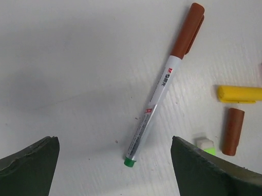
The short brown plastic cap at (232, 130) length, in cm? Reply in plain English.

Tip to tip, the short brown plastic cap at (232, 130) measures about 4.1 centimetres.

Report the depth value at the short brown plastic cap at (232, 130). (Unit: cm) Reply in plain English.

The distance from the camera to the short brown plastic cap at (232, 130) is 17.2 centimetres.

